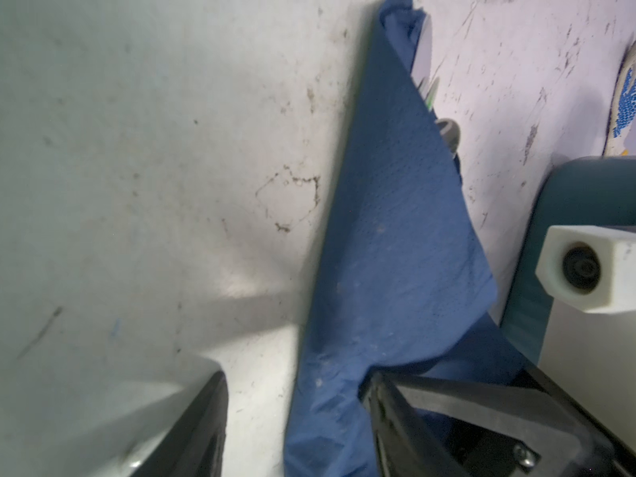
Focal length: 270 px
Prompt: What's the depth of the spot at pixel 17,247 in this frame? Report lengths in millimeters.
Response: Depth: 53 millimeters.

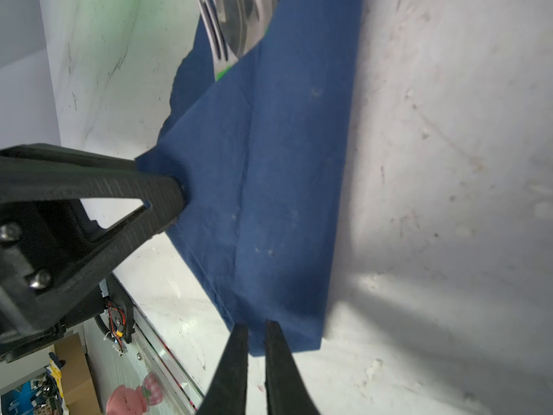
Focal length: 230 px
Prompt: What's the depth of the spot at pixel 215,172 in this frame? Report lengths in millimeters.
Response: Depth: 107 millimeters.

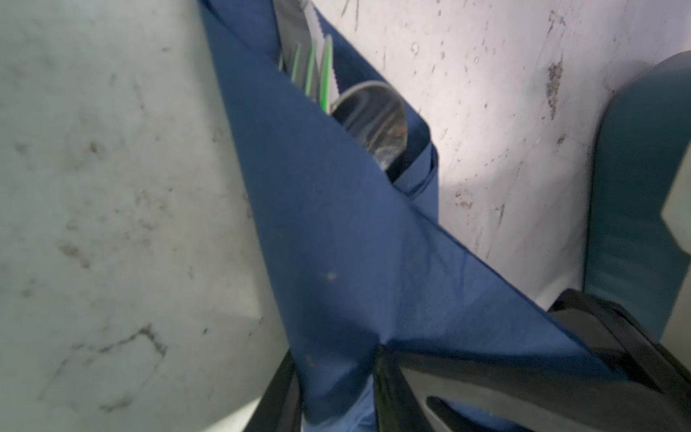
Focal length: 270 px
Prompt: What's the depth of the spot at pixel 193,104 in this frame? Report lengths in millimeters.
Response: Depth: 66 millimeters.

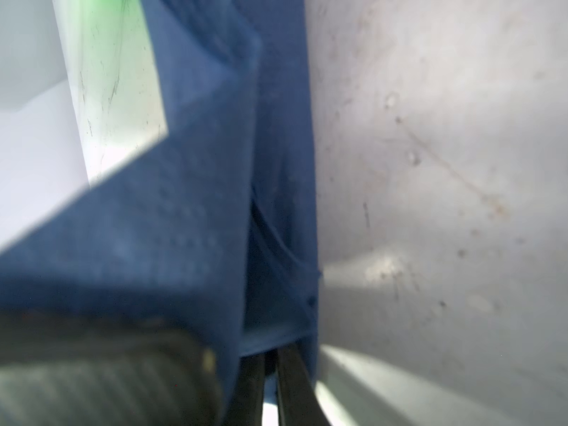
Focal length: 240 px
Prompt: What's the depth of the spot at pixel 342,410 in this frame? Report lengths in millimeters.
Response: Depth: 88 millimeters.

